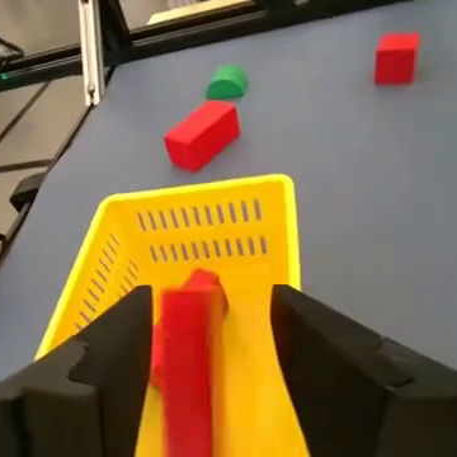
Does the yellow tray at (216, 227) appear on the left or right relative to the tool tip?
right
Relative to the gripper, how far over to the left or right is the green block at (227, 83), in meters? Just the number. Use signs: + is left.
-0.042
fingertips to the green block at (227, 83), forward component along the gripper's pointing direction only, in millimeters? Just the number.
326
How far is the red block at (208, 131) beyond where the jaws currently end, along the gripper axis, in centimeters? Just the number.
23.8
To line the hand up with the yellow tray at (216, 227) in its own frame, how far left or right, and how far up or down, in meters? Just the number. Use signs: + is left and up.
[-0.015, -0.027]
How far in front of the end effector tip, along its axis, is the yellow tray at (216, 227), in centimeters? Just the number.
12.9
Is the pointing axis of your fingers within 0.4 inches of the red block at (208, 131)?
no
